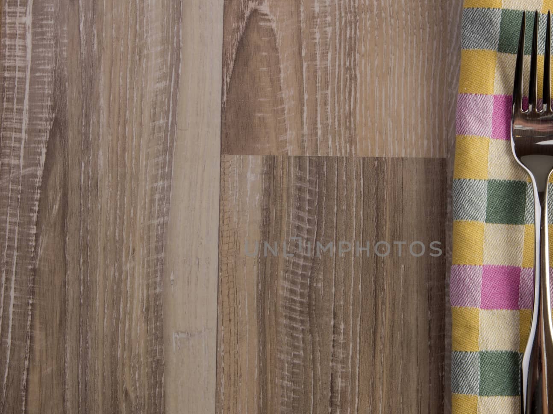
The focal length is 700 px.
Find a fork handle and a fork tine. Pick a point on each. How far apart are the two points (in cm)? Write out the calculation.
Fork handle: at (542, 384), depth ≈ 29.0 cm
Fork tine: at (533, 65), depth ≈ 29.0 cm
Offset in the image plane ≈ 13.2 cm
Depth offset = 29.0 - 29.0 = 0.0 cm
Straight-line distance = √(offset in the image plane² + depth offset²) = √(13.2² + 0.0²) = 13.2 cm
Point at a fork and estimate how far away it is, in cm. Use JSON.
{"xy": [542, 342], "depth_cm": 29.1}
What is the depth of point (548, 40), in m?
0.29
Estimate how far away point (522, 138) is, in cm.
29.7
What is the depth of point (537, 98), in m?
0.30
